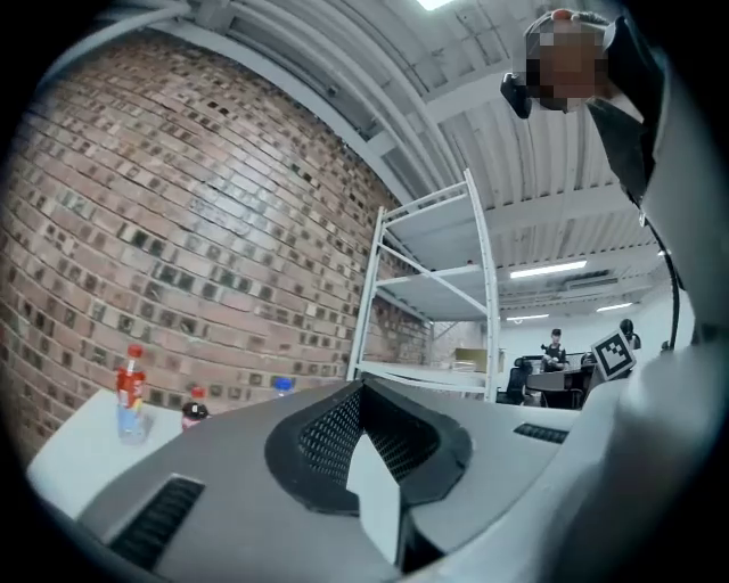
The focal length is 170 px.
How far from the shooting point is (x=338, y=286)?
815mm

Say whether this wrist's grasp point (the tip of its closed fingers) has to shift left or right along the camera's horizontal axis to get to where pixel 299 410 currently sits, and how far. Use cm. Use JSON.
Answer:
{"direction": "left", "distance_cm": 3.8}

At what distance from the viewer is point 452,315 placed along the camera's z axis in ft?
4.014

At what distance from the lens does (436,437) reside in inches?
1.91

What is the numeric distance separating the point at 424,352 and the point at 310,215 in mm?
1383

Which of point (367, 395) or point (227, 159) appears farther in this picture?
point (227, 159)

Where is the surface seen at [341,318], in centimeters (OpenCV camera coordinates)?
(-11.2, 13.6, 80.1)

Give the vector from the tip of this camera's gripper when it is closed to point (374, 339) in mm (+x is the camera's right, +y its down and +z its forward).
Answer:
(45, 234, 847)

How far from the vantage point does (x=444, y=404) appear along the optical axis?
72 mm

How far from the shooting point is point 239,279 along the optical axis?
497 millimetres

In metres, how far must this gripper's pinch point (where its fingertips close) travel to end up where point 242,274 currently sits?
0.583

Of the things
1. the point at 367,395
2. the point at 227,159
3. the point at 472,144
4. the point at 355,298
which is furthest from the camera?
the point at 472,144

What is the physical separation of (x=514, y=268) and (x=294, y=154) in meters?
3.887

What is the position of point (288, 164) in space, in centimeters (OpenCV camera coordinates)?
(-35.4, -58.4, 65.9)

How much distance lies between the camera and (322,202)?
31.15 inches

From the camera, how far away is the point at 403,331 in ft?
3.957

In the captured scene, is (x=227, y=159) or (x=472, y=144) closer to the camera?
(x=227, y=159)

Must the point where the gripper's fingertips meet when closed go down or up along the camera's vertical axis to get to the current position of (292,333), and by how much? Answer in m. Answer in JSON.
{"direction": "down", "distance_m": 0.112}

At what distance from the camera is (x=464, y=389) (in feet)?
1.407

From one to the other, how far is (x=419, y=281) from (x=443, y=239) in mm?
528

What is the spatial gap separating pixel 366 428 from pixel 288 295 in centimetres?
60.8

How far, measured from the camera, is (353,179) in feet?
3.251

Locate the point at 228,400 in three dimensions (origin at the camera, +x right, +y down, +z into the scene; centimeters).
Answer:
(-43.4, 35.3, 40.5)

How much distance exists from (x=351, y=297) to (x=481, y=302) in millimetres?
733

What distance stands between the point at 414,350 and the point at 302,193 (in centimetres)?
129.3

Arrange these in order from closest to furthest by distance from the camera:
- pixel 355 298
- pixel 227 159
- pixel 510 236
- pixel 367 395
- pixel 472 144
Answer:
pixel 367 395
pixel 227 159
pixel 355 298
pixel 472 144
pixel 510 236

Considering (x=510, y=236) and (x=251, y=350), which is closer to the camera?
(x=251, y=350)
